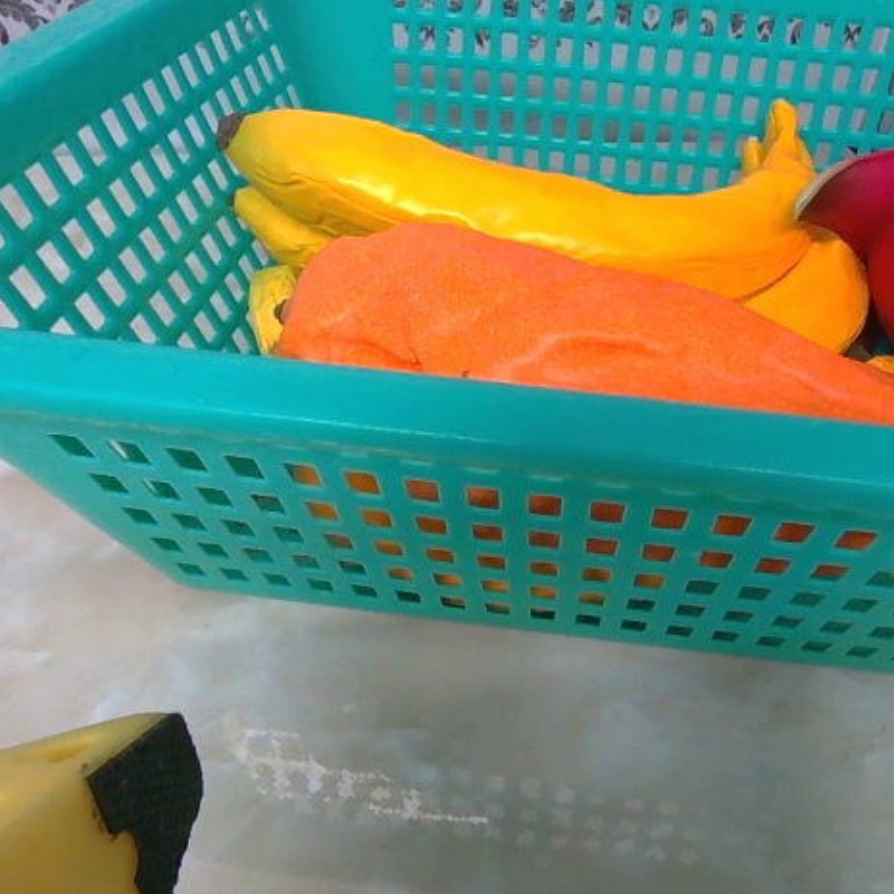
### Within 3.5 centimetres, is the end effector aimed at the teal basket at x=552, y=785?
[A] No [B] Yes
A

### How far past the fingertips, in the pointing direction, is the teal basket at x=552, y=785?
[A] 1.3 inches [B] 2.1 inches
B

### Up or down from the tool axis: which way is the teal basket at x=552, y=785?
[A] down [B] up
A

